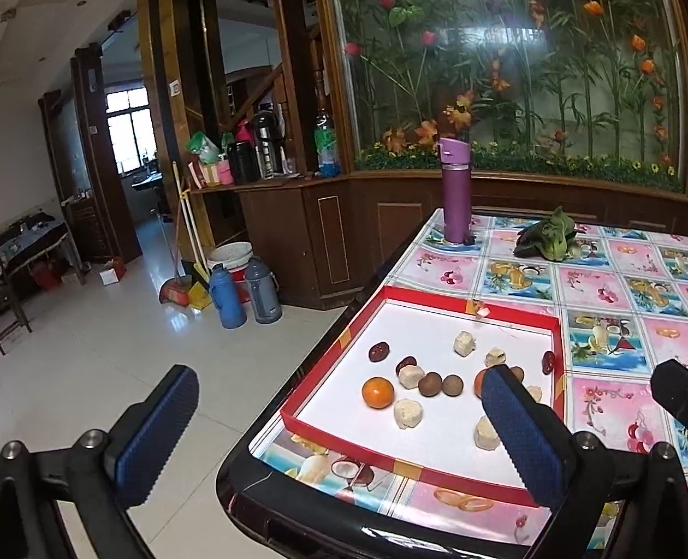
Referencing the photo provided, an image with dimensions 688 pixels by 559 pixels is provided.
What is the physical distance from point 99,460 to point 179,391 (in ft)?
0.122

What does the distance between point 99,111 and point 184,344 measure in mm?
2682

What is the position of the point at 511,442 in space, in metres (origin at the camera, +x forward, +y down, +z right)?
(0.080, 0.047, 0.049)

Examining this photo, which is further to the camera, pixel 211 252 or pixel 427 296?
pixel 211 252

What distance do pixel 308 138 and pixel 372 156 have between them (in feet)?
1.120

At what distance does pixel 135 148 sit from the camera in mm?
4275

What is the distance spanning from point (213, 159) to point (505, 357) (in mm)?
1818

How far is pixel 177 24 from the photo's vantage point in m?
1.416

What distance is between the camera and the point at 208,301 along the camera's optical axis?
6.721 ft

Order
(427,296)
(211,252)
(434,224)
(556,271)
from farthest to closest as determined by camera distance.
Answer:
1. (211,252)
2. (434,224)
3. (556,271)
4. (427,296)

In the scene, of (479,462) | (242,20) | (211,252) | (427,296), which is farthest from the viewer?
(242,20)

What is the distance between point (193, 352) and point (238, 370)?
0.340 metres

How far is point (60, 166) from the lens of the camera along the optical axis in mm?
2984

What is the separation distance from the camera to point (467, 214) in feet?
2.140

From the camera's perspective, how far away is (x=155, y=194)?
3.868m

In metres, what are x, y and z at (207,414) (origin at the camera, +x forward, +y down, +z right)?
(1.235, 0.563, -0.563)

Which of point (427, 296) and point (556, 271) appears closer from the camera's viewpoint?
point (427, 296)

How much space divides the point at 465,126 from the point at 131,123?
17.050ft

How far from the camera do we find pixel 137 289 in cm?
240.4

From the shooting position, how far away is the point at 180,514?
809 mm

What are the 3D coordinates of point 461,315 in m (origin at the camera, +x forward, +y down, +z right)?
(0.435, 0.049, 0.160)

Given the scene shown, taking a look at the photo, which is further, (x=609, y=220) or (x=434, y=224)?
(x=609, y=220)

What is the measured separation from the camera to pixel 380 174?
1476 mm
